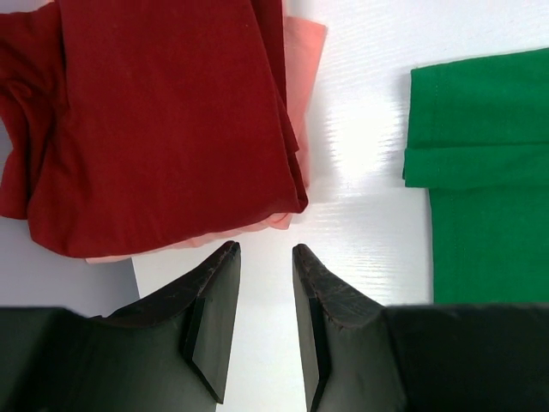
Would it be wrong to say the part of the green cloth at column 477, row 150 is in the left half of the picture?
yes
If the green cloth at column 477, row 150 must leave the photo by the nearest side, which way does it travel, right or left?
right
